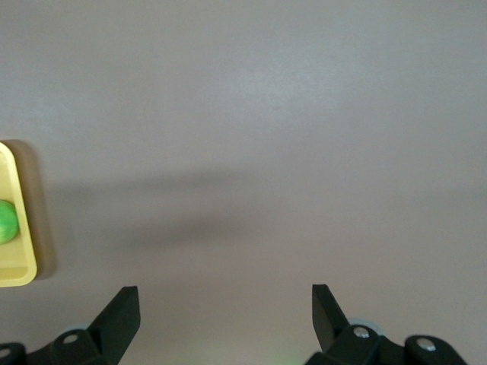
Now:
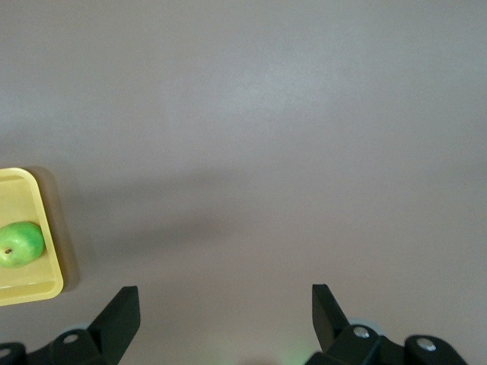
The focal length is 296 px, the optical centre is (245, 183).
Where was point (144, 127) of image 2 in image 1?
[137, 108]
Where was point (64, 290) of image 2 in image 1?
[37, 278]
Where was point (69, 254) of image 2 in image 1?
[46, 239]
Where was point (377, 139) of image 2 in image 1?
[392, 143]
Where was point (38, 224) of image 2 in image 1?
[13, 204]
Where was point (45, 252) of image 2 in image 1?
[18, 235]
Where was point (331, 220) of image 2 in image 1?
[333, 228]
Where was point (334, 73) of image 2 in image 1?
[350, 65]
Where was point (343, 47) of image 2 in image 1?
[363, 37]
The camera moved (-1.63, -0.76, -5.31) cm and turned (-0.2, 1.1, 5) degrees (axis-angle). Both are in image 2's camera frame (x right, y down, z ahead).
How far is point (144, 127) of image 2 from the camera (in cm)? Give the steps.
In image 1: (137, 108)
Lens distortion: small
Without the rotation = (137, 108) rotated by (0.2, -1.1, -5) degrees = (124, 116)
Parallax in x = 124 − 144 = -20 px
Pixels from centre = 124 − 245 = -121 px
Depth = (focal length × move right − pixels from centre × move ahead) / parallax = (296 × (-1.63) − (-121) × (-5.31)) / (-20) = (-482.48 − 642.51) / (-20) = -1124.99 / (-20) = 56.2 cm
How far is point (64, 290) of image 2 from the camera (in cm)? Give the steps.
In image 1: (37, 278)
Lens distortion: small
Without the rotation = (37, 278) rotated by (0.2, -1.1, -5) degrees = (38, 296)
Parallax in x = 38 − 64 = -26 px
Pixels from centre = 38 − 245 = -207 px
Depth = (focal length × move right − pixels from centre × move ahead) / parallax = (296 × (-1.63) − (-207) × (-5.31)) / (-26) = (-482.48 − 1099.17) / (-26) = -1581.65 / (-26) = 60.8 cm
